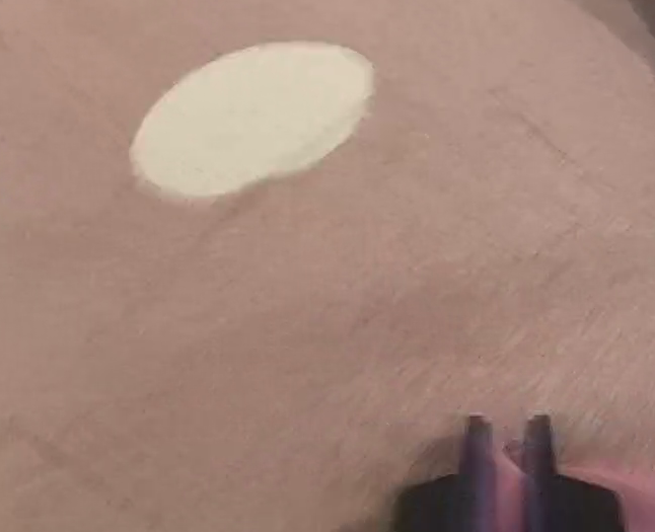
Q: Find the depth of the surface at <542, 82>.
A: 180 mm
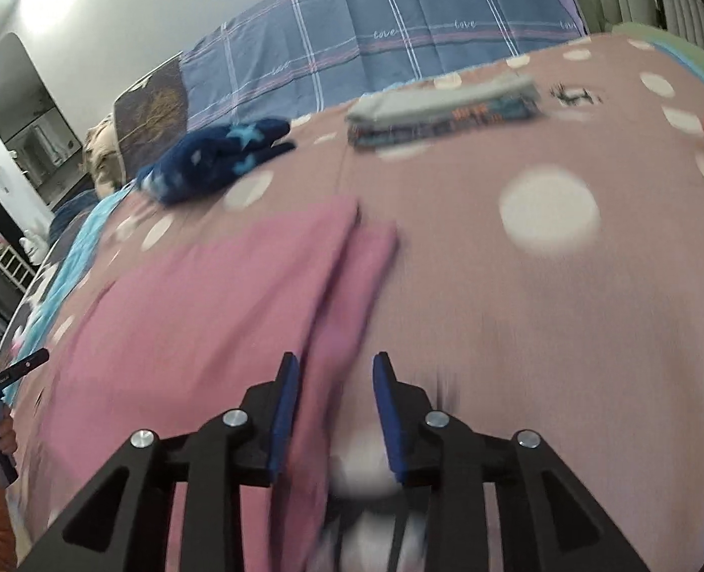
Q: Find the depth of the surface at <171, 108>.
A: 952 mm
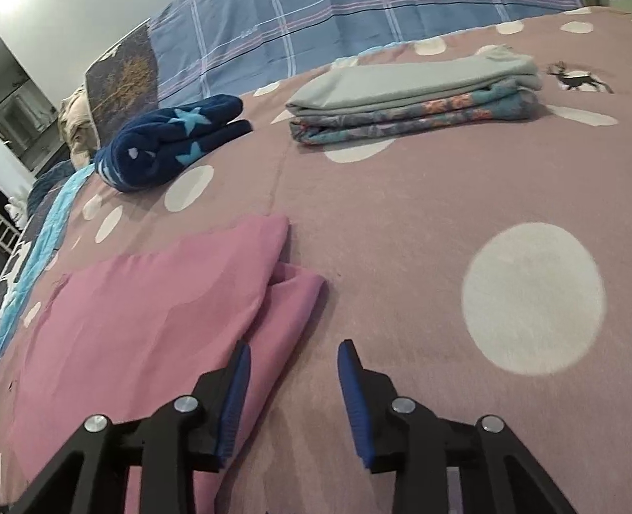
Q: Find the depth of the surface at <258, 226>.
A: 215 mm
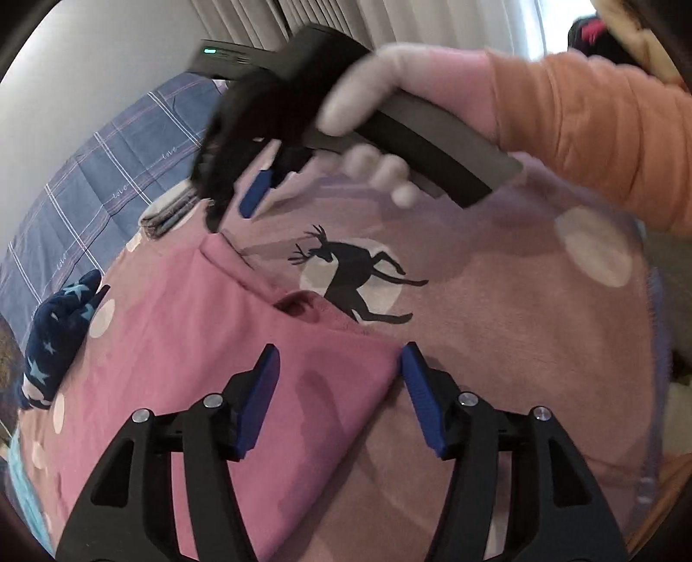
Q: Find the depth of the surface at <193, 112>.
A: 845 mm
